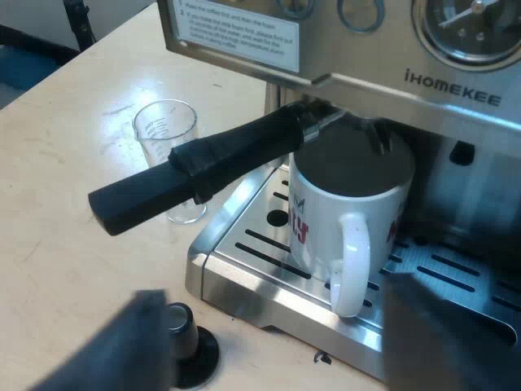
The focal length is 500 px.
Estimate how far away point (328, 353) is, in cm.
39.2
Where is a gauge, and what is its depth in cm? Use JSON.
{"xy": [475, 36], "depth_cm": 18.8}
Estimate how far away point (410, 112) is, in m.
0.220
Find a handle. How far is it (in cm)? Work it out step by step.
Position in the image: (350, 273)
Edge pixels: (344, 316), (357, 213)
Span in pixels = sqrt((357 - 344)**2 + (316 - 213)**2) = 104 px
True span ~ 6.6 cm
Distance = focal length * true span / span in pixels = 500 * 6.6 / 104 = 31.7 cm
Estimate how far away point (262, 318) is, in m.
0.382
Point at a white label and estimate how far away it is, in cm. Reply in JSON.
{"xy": [252, 36], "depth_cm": 23.5}
